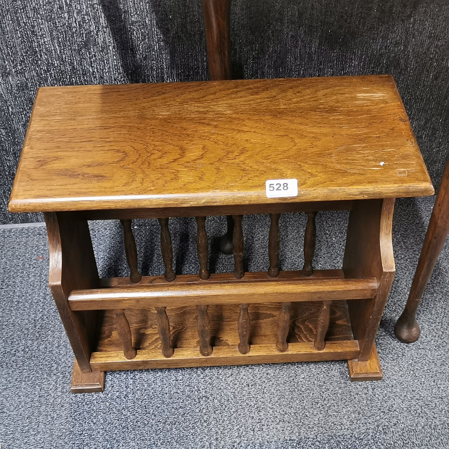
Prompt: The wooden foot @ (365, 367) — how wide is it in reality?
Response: About 0.050m, judging by the image.

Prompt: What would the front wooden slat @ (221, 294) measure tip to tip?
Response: 0.430m or so.

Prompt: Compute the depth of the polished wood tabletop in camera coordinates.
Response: The polished wood tabletop sits about 1.106m away.

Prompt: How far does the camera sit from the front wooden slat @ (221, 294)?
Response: The depth is 1.159m.

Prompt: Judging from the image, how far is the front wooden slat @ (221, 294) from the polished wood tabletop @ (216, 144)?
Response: They're about 0.211m apart.

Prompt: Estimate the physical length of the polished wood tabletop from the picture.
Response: It's 0.521m long.

